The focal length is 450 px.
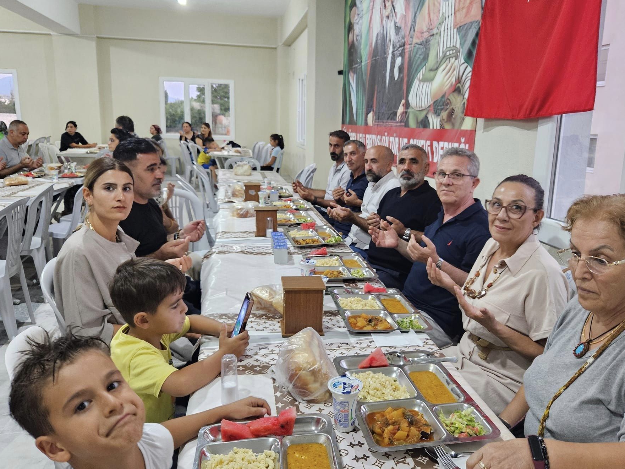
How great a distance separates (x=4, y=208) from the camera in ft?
9.79

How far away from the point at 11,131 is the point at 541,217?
19.7 ft

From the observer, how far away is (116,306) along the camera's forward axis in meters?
1.46

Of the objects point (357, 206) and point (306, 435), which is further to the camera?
point (357, 206)

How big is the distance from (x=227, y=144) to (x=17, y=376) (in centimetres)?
1038

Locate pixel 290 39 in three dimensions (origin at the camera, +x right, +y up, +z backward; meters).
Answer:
(-0.52, 4.61, -10.64)

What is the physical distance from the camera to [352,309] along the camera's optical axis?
5.95ft

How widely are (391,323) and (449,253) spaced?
730mm

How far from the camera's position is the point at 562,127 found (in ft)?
8.00

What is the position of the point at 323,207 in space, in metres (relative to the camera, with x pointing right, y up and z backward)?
(0.12, 0.29, -4.80)

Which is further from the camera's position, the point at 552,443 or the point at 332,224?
the point at 332,224

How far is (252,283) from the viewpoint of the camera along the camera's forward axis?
7.09 ft

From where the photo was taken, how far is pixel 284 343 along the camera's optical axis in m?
1.57

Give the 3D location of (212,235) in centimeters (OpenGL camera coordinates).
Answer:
(-95, -1, -433)

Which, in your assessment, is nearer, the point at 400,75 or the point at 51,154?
the point at 400,75

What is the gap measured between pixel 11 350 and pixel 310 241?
1822 mm

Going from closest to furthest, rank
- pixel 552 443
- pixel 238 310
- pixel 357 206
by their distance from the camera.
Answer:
pixel 552 443 → pixel 238 310 → pixel 357 206

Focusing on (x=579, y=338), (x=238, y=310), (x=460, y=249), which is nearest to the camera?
(x=579, y=338)

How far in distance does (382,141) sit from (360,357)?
3964 mm

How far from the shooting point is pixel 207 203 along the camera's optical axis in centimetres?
556

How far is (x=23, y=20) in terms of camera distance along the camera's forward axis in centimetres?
1094

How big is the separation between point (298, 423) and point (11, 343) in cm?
79

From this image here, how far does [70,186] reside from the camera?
5139mm
